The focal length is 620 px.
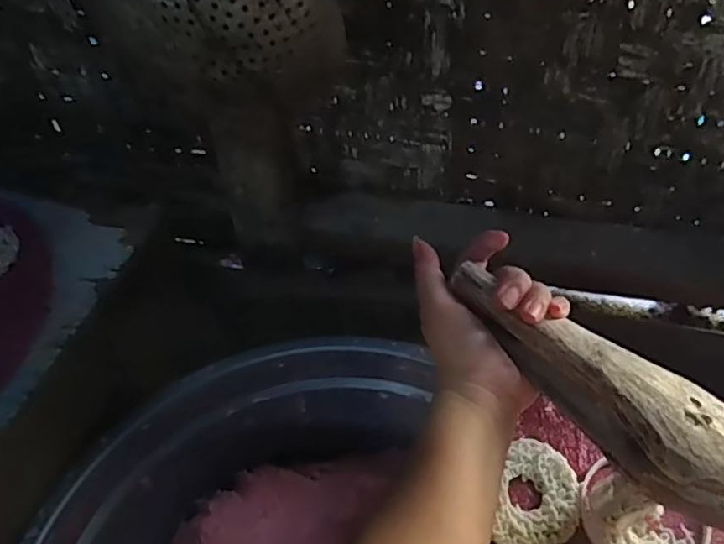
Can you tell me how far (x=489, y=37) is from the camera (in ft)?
1.974

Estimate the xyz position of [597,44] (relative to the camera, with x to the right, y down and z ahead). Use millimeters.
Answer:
(221, -211, 574)

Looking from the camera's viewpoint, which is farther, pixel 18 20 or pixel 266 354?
pixel 18 20

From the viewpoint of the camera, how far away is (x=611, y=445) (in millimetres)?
345

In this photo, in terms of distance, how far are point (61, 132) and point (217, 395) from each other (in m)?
0.444

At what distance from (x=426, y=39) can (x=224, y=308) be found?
32.3 centimetres

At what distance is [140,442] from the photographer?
0.489 metres

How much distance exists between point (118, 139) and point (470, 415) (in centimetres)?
60.1

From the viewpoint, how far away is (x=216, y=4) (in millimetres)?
411

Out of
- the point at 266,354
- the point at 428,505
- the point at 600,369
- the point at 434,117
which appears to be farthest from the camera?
the point at 434,117

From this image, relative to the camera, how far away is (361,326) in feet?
2.054

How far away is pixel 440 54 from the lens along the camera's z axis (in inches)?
24.58

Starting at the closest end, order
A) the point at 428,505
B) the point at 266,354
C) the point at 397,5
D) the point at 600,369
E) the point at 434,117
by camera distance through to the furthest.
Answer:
the point at 428,505
the point at 600,369
the point at 266,354
the point at 397,5
the point at 434,117

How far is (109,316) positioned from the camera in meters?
0.497

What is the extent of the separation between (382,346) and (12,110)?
0.549 metres

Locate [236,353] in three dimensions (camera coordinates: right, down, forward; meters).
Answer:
(-0.109, 0.073, 0.564)

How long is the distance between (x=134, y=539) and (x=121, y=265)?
0.220 m

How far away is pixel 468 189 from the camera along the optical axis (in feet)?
2.354

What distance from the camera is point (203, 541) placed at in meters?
0.534

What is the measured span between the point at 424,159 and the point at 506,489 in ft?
1.309

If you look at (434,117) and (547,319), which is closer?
(547,319)

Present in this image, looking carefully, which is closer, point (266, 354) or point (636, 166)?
point (266, 354)

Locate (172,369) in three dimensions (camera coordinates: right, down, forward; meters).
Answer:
(-0.156, 0.083, 0.533)
